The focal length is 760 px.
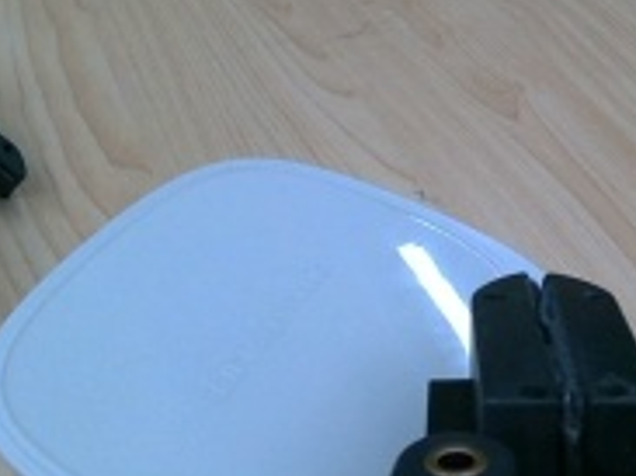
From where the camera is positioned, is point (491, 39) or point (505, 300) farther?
point (491, 39)

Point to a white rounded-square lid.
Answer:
(241,352)

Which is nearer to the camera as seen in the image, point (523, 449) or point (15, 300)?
point (523, 449)

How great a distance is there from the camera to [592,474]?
0.07 meters

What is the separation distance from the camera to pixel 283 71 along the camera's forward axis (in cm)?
37.9

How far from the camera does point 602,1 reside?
41.9 cm

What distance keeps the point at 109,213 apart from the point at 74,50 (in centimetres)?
11.8

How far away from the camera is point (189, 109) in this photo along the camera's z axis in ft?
1.18

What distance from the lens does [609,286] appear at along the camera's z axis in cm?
27.2

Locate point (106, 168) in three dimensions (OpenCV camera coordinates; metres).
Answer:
(-0.084, -0.028, 0.334)

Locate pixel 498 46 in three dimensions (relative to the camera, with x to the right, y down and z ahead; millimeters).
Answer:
(94, -99, 388)

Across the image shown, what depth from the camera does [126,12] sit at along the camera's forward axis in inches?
16.55

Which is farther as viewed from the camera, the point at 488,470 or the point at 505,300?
the point at 505,300

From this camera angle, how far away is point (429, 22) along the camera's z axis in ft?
1.34

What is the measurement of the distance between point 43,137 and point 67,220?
0.05m

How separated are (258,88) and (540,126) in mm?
133

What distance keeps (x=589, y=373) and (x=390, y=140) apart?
0.27 metres

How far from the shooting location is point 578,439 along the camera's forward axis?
0.07 meters
